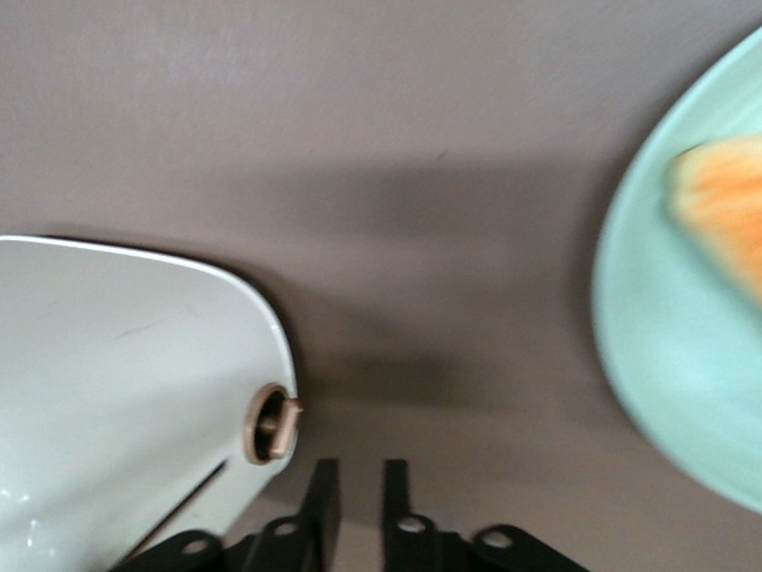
[request] How far are the pincers' tips from the pale green plate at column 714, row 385? Reply in plain English.
[reply] Straight-line range from the fingertips to the pale green plate: 14.8 centimetres.
